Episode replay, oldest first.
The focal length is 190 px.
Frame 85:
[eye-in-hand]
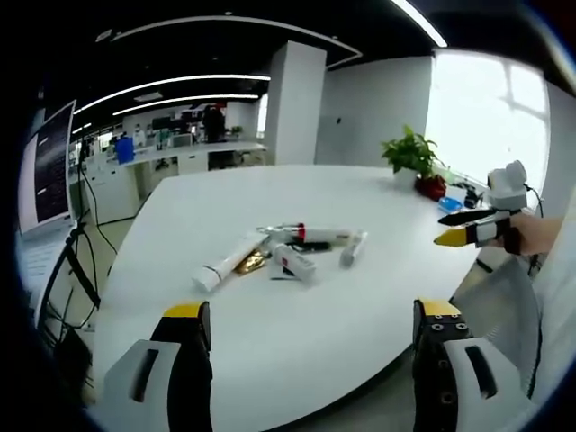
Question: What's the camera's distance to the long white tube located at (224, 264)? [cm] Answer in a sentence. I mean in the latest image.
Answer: I'd estimate 30.4cm.

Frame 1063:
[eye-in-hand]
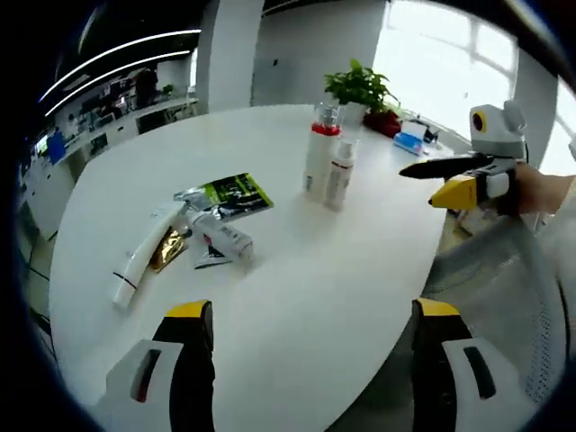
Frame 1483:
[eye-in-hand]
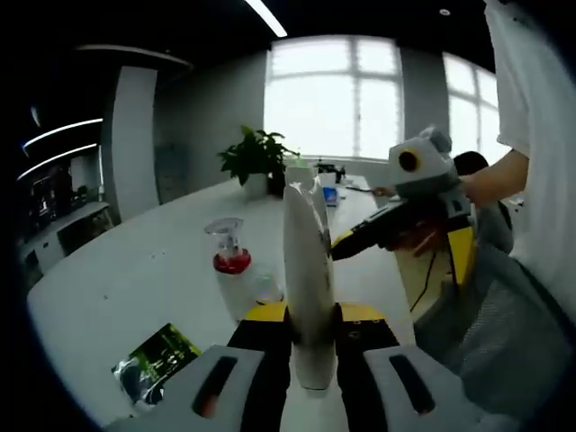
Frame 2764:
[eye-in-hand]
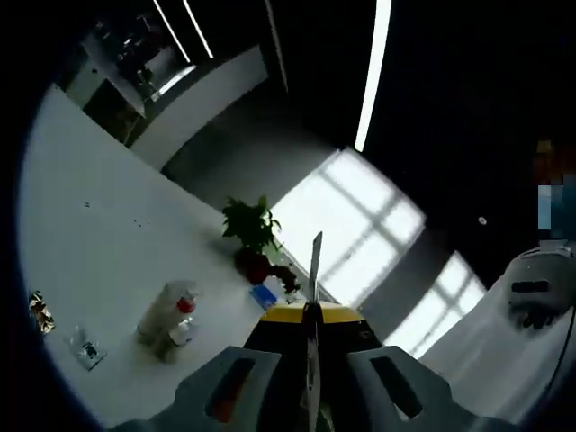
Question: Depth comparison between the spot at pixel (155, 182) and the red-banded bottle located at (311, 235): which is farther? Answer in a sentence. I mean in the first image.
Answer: The spot at pixel (155, 182) is deeper.

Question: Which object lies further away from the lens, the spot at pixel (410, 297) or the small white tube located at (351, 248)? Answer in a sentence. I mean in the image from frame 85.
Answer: I'd go with the small white tube located at (351, 248).

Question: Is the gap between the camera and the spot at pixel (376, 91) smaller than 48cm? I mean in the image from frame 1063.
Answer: no

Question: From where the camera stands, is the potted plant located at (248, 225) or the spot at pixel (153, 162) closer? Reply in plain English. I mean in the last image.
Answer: The potted plant located at (248, 225), by the look of it.

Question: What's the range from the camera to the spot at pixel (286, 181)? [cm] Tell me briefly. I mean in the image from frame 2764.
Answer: 256.1cm or so.

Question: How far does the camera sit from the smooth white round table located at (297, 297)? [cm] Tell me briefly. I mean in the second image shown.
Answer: Estimated at 19.8cm.

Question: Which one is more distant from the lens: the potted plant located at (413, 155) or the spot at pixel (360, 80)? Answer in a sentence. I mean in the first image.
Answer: The spot at pixel (360, 80) sits farther back.

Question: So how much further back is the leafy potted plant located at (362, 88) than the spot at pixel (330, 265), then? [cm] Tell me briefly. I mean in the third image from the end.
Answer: About 49.6cm.

